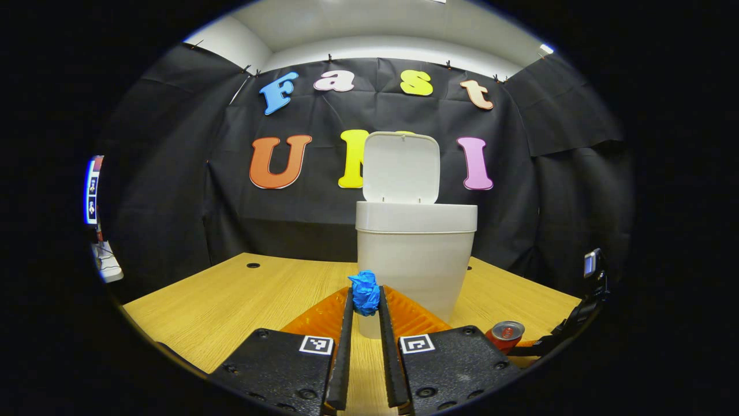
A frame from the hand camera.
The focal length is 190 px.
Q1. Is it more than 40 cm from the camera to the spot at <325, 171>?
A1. Yes

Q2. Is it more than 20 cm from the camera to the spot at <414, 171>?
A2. Yes

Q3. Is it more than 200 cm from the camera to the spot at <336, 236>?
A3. No

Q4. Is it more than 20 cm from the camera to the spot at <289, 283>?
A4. Yes

